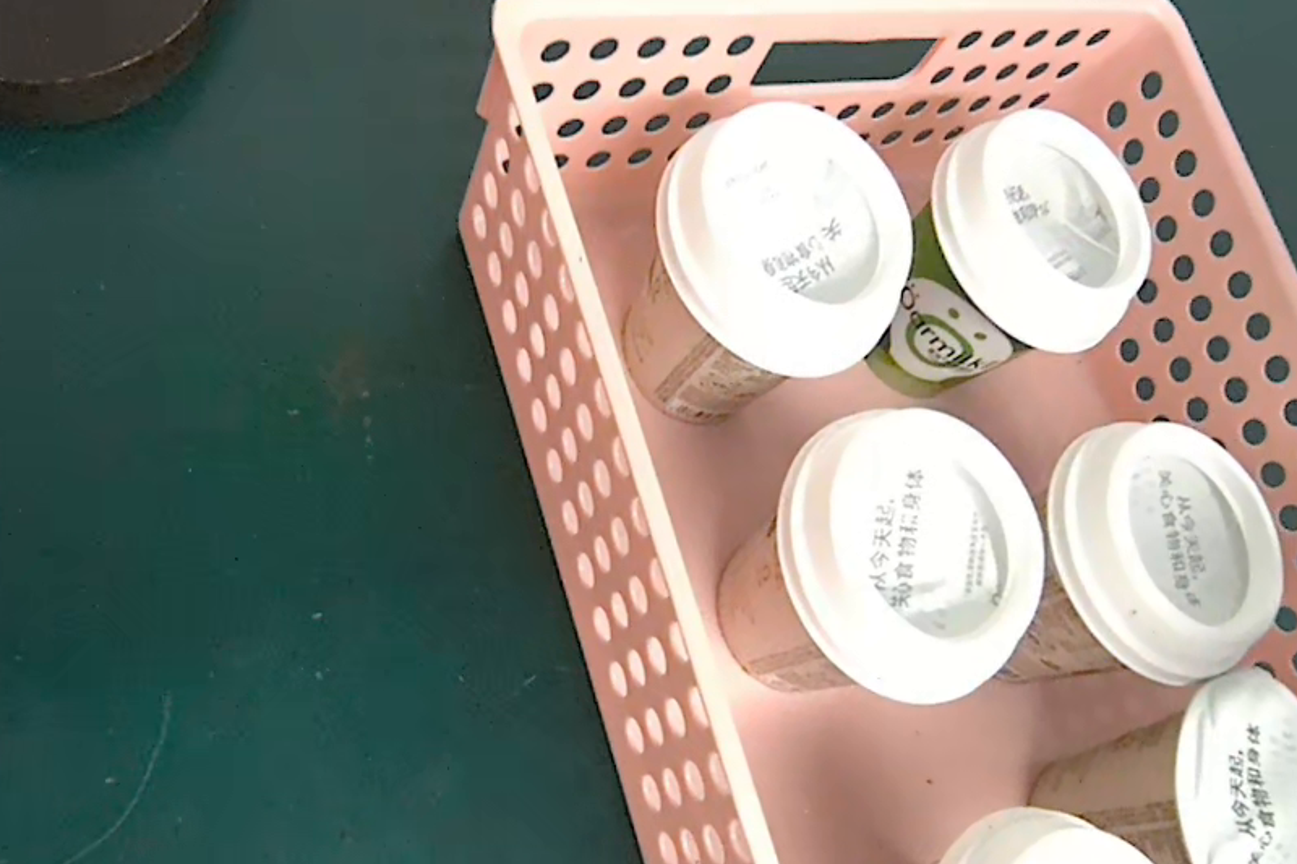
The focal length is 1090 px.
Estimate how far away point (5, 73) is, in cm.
28.7
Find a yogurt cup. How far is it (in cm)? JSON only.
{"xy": [889, 582], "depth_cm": 27.2}
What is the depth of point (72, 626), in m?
0.27
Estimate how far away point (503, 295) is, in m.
0.31
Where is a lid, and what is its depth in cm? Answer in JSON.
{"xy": [1030, 190], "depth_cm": 32.8}
